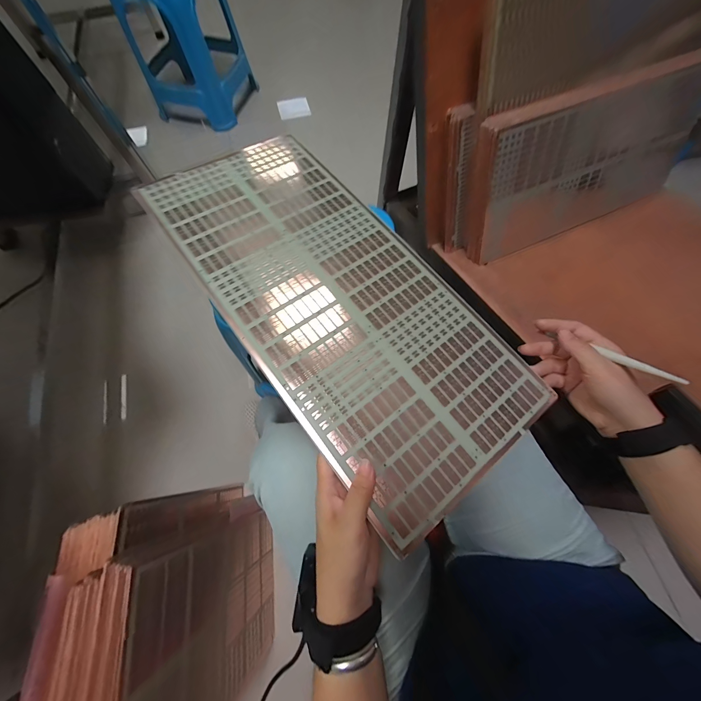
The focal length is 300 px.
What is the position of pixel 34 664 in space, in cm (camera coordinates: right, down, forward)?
(-34.8, 34.6, 32.8)

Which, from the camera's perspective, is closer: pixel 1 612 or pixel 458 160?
pixel 458 160

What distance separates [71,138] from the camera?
0.849m

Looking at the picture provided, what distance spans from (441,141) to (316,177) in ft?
0.906

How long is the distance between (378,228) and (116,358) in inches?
35.11

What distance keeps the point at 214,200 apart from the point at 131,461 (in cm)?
78.1

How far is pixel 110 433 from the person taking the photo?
32.07 inches

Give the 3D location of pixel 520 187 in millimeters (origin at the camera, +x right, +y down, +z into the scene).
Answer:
(321, -308, 561)

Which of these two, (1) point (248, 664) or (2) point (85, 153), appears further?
(2) point (85, 153)

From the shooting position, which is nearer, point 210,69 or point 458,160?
point 458,160

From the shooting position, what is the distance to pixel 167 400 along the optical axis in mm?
918

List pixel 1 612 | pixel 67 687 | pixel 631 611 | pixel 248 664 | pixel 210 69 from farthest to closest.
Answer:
pixel 210 69, pixel 1 612, pixel 248 664, pixel 631 611, pixel 67 687

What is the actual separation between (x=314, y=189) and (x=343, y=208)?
0.170 feet

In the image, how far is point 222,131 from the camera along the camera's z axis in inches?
48.66

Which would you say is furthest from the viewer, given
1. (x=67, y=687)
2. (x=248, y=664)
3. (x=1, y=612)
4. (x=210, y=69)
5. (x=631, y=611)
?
(x=210, y=69)

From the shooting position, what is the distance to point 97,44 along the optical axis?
4.223ft

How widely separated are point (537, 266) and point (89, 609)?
898 millimetres

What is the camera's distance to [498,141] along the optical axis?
18.96 inches

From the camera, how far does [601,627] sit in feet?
1.062

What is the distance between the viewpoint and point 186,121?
125.9 centimetres

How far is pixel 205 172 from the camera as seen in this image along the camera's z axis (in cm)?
40.5

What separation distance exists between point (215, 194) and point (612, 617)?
68.4cm

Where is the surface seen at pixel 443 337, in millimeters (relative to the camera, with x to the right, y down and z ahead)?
(109, -16, 347)
